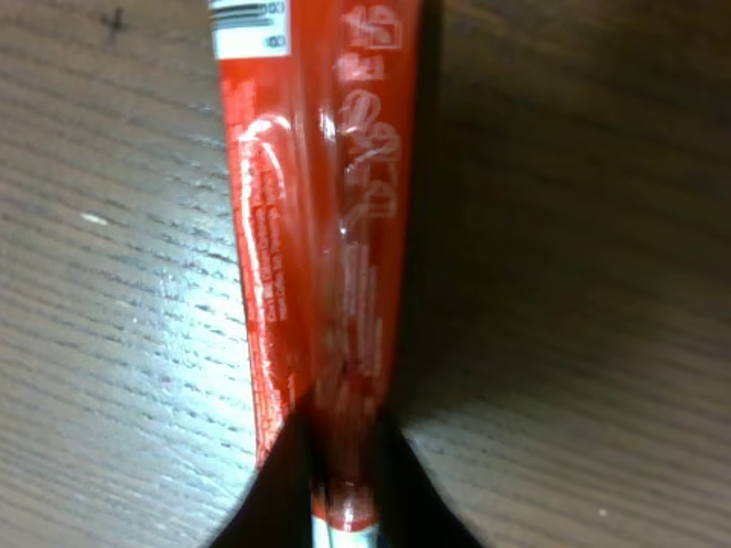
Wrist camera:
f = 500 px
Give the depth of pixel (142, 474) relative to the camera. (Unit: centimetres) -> Approximately 11.3 cm
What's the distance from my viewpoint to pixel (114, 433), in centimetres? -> Approximately 11.0 cm
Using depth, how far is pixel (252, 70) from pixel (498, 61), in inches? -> Approximately 1.5 in
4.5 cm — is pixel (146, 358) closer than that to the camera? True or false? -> False
